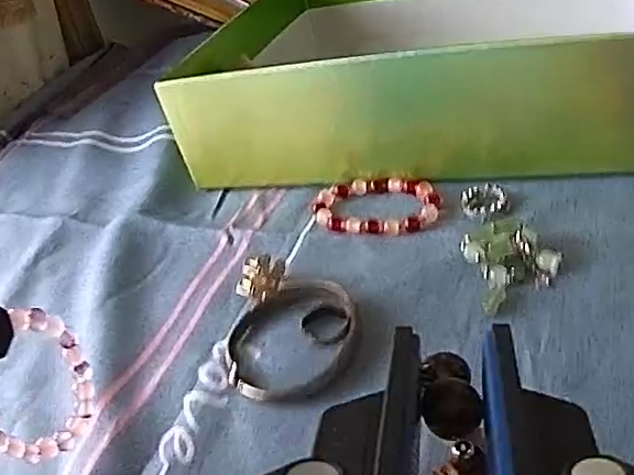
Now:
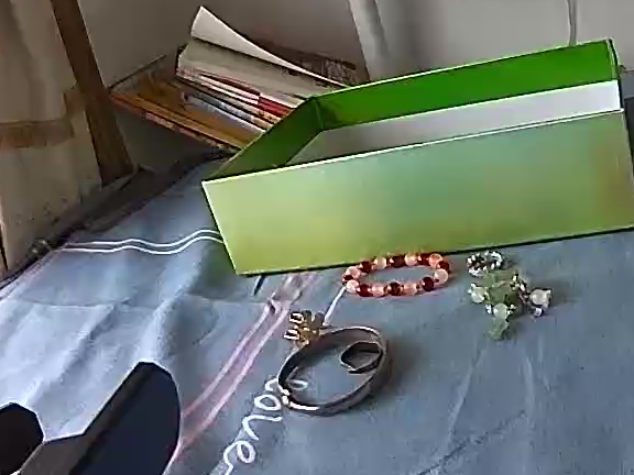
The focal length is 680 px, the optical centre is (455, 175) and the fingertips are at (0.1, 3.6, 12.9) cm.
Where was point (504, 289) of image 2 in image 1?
[504, 247]
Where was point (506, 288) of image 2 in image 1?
[507, 245]
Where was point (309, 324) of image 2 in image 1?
[267, 274]
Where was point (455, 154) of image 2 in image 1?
[453, 67]
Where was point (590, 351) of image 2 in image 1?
[605, 345]
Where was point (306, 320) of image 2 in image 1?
[263, 269]
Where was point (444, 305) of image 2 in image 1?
[430, 254]
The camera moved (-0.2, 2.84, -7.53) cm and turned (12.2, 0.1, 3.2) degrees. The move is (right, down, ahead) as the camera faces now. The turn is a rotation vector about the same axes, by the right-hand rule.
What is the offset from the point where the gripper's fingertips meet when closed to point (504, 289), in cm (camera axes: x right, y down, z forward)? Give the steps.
Match in image 1: (504, 247)
Lens distortion: small
Corrected for the turn = (504, 247) rotated by (-12.2, -0.1, -3.2) degrees = (513, 396)
Shift in y = 396 - 289 = 107 px
Pixels from centre = 396 - 175 = 221 px
Depth = (focal length × move down - pixels from centre × move ahead) / shift = (680 × 2.84 - 221 × (-7.53)) / 107 = (1931.2 - (-1664.13)) / 107 = 3595.33 / 107 = 33.6 cm
Right of the camera = (x - centre x) × depth / focal length = (504 - 455) × 33.6 / 680 = 2.4 cm
Down from the camera = (y - centre y) × depth / focal length = (289 - 175) × 33.6 / 680 = 5.6 cm
From the fingertips = (right, down, depth) - fingertips = (2.4, 5.6, 33.6) - (0.1, 3.6, 12.9) = (2.3, 2.0, 20.7) cm
Would the fingertips close on that exact spot? no
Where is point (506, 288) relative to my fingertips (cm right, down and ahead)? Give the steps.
Match in image 1: (507, 245)
Lens distortion: small
Corrected for the turn = (507, 245) rotated by (-12.2, -0.1, -3.2) degrees = (516, 394)
Shift in y = 394 - 288 = 106 px
Pixels from centre = 394 - 175 = 219 px
Depth = (focal length × move down - pixels from centre × move ahead) / shift = (680 × 2.84 - 219 × (-7.53)) / 106 = (1931.2 - (-1649.07)) / 106 = 3580.27 / 106 = 33.8 cm
Right of the camera = (x - centre x) × depth / focal length = (506 - 455) × 33.8 / 680 = 2.5 cm
Down from the camera = (y - centre y) × depth / focal length = (288 - 175) × 33.8 / 680 = 5.6 cm
From the fingertips = (right, down, depth) - fingertips = (2.5, 5.6, 33.8) - (0.1, 3.6, 12.9) = (2.4, 2.0, 20.9) cm
Would the fingertips close on that exact spot? no
